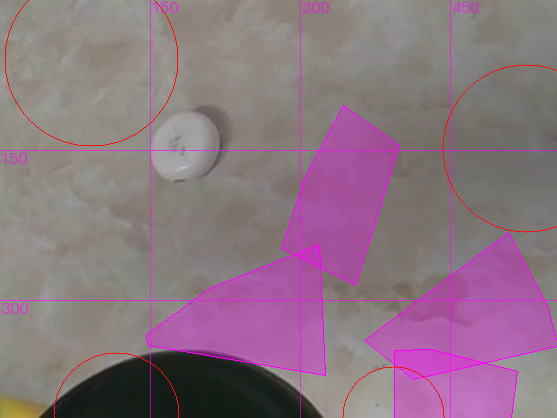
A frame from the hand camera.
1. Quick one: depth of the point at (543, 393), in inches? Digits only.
13.7
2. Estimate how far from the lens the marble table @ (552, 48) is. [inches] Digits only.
16.2
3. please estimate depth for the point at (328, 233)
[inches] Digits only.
16.9
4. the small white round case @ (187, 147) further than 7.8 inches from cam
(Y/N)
Y
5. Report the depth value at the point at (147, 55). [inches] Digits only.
21.6
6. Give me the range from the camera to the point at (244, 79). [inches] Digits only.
19.7
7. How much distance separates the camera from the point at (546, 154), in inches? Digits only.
15.4
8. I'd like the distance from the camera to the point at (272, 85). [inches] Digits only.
19.2
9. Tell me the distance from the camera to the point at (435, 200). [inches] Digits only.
16.1
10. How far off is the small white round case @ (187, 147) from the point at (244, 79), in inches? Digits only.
2.6
